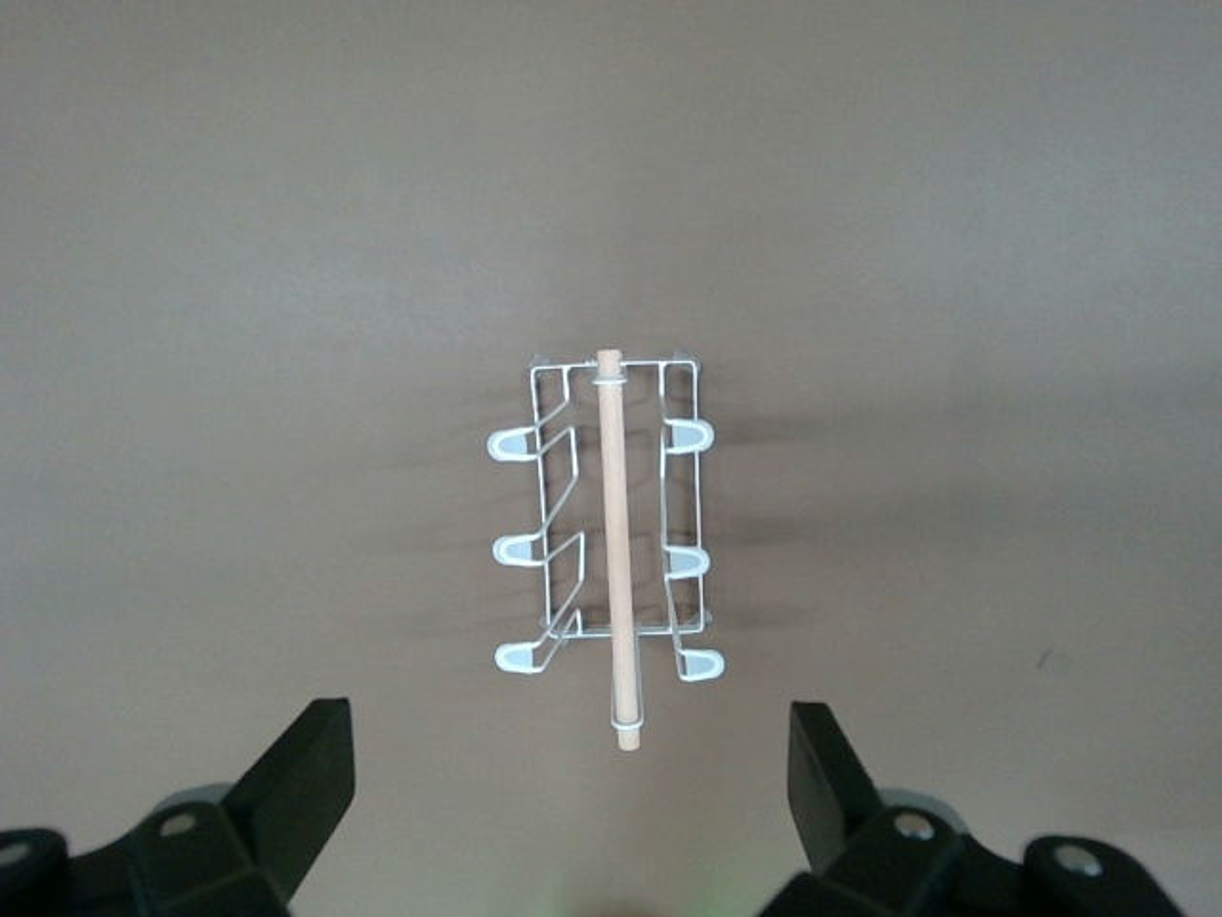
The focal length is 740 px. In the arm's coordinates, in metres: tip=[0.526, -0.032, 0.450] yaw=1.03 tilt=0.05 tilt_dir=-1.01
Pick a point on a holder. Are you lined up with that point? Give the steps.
Holder: at (608, 526)
Where the gripper would land: (610, 510)
Error right in the image ≈ -0.002 m
Error up in the image ≈ -0.009 m
Image right, in the arm's axes = (cos(yaw), sin(yaw)) = (cos(1.03), sin(1.03)) = (0.515, 0.857)
Image up, in the arm's axes = (-sin(yaw), cos(yaw)) = (-0.857, 0.515)
Move = error right × image right + error up × image up = -0.002 × (0.515, 0.857) + (-0.009) × (-0.857, 0.515) = (0.007, -0.006) m
Target = tip + move = (0.526, -0.032) + (0.007, -0.006) = (0.533, -0.038) m
Distance to move = √(0.007² + (-0.006)²) = 0.009 m
Lined up (within 0.02 m)? 0.009 < 0.02, so yes
